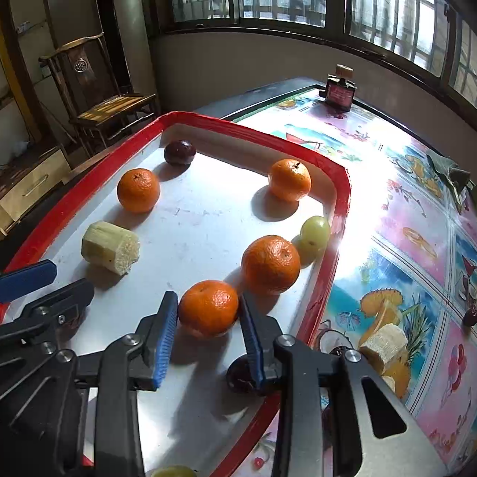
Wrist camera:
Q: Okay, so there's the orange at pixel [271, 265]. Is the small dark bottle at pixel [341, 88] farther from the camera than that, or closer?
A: farther
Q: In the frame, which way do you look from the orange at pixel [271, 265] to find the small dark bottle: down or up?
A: up
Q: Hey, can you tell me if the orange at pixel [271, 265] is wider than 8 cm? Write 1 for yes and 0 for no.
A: 0
